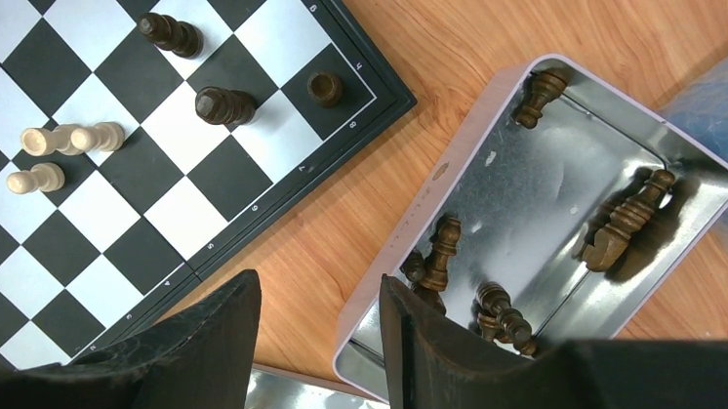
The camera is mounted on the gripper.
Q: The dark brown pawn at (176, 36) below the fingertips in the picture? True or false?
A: False.
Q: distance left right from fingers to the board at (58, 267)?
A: Measured sideways from the fingers, the position of the board at (58, 267) is 6.4 in left.
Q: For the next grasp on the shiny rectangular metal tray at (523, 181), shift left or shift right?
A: To grasp the shiny rectangular metal tray at (523, 181), the jaws have to slide right.
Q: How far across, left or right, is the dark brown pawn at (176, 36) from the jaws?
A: The side offset from the fingertips to the dark brown pawn at (176, 36) works out to 2.6 in left.
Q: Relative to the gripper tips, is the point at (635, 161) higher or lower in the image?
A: In the image, the point at (635, 161) appears higher than the gripper tips.
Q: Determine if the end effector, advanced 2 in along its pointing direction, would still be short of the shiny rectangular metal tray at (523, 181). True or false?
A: True.
